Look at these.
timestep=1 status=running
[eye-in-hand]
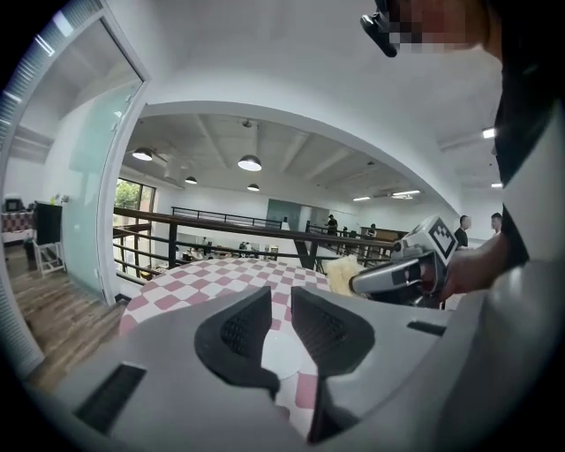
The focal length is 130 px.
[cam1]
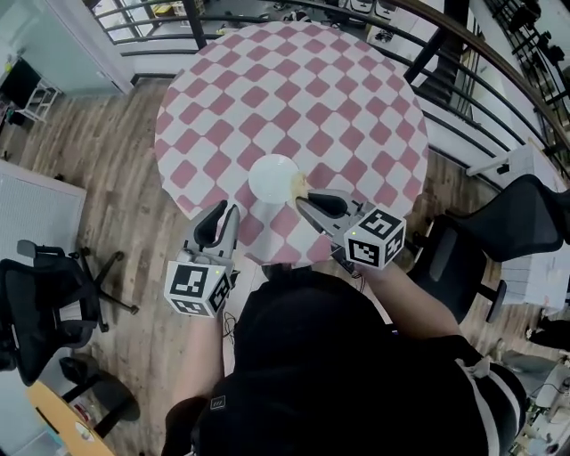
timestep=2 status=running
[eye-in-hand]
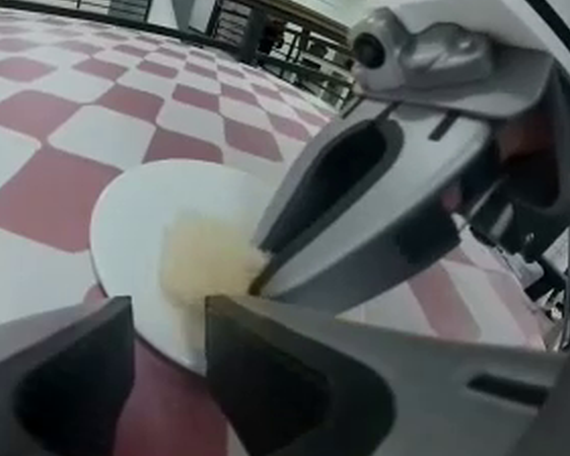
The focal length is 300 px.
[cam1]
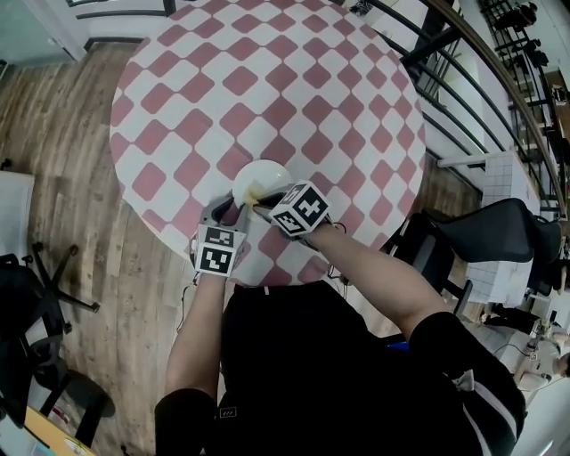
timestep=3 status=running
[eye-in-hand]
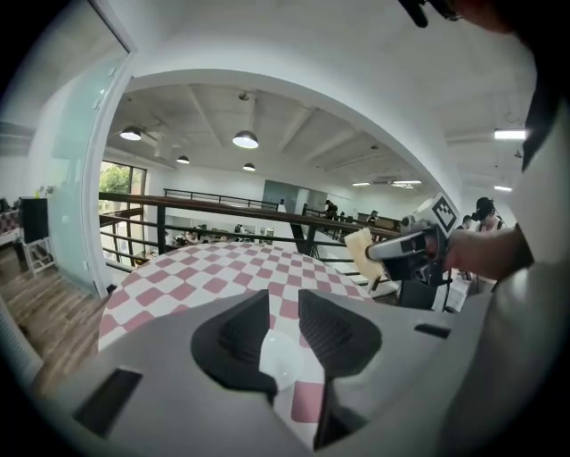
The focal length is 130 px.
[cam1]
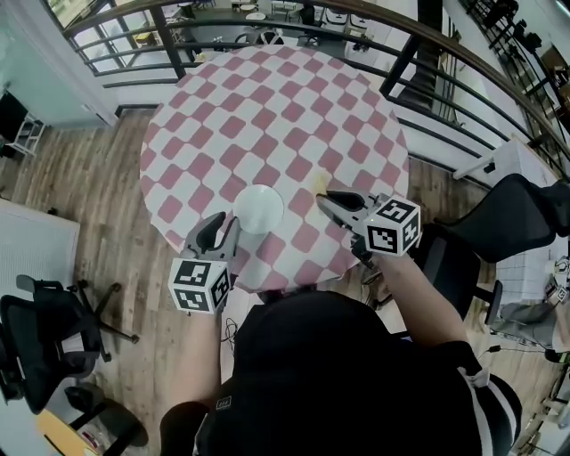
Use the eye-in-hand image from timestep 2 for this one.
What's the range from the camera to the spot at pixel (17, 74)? Approximately 0.201 m.
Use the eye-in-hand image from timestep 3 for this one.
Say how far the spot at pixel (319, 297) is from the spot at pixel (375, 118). Roughly 2.000 m in a straight line.
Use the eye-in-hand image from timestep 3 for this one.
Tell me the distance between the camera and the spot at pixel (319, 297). 0.089 m from the camera.
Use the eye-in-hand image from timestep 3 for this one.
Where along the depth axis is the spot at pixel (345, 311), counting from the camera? Estimated at 0.064 m.
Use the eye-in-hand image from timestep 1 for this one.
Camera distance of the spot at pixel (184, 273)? Depth: 0.557 m.
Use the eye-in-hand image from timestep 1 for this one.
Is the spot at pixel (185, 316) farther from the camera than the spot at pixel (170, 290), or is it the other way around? The spot at pixel (170, 290), it's more distant.
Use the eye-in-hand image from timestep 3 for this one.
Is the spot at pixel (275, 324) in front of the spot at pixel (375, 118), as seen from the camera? Yes.
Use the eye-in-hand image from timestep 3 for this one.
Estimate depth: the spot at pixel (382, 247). Estimated at 0.191 m.
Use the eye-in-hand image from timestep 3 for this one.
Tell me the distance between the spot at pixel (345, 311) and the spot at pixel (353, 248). Estimated: 0.186 m.
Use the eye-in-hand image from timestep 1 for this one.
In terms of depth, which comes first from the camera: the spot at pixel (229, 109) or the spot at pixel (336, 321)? The spot at pixel (336, 321) is closest.
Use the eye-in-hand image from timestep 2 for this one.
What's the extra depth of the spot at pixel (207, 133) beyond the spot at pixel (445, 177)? About 0.190 m further away.
